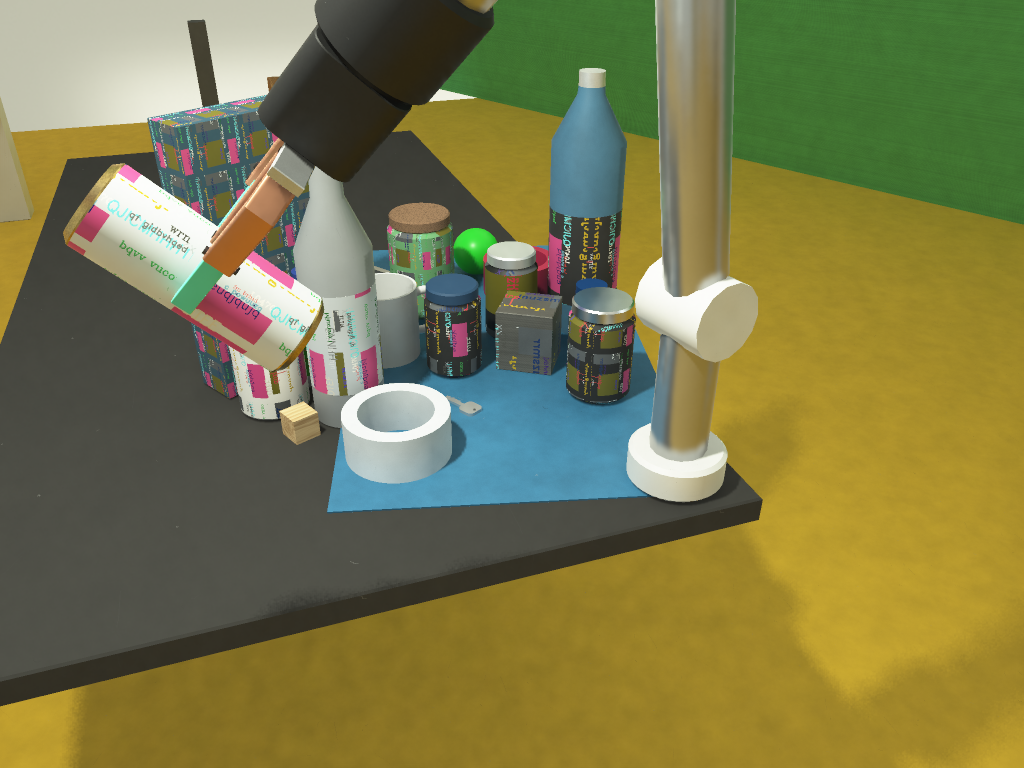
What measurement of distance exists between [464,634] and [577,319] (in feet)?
2.91

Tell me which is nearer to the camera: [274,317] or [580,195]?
[274,317]

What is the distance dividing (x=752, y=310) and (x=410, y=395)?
348 millimetres

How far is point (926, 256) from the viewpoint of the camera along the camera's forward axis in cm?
316.8

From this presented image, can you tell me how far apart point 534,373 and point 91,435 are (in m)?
0.48

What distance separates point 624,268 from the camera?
3.06m

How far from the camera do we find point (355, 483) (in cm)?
80.4

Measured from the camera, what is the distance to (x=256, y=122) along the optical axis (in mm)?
842

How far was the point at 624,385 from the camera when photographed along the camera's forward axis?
92.0 centimetres

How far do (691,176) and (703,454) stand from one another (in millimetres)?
272

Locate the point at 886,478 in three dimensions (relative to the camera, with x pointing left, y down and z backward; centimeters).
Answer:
(-88.4, 22.3, -199.2)

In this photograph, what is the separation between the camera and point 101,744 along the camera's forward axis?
4.510 feet

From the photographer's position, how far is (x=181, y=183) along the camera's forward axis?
0.81m

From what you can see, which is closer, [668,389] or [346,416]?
[668,389]

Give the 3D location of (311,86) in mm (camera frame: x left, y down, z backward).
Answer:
(89, -132, -374)

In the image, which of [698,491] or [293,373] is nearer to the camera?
[698,491]

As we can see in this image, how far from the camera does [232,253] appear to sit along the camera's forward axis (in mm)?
404
